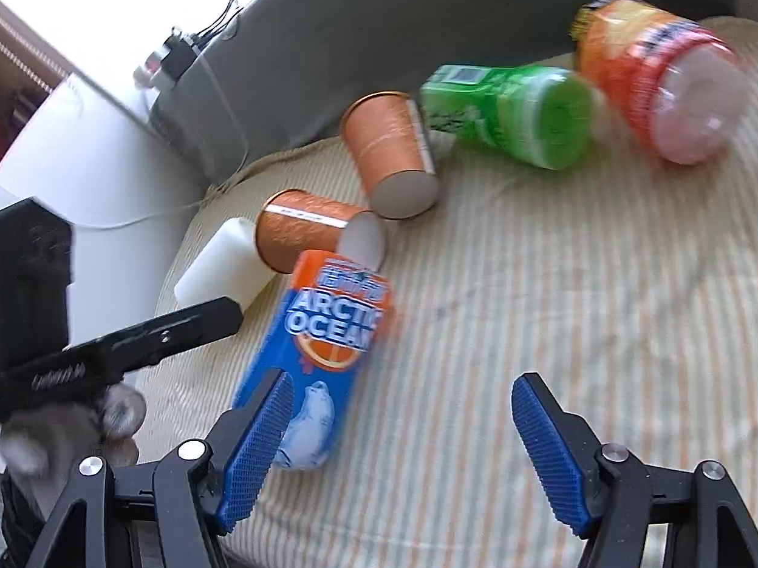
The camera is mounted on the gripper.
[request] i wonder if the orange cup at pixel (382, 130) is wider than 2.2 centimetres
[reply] Yes.
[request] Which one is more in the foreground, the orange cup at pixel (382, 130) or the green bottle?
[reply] The green bottle.
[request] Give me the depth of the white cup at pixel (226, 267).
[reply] 31.2 centimetres.
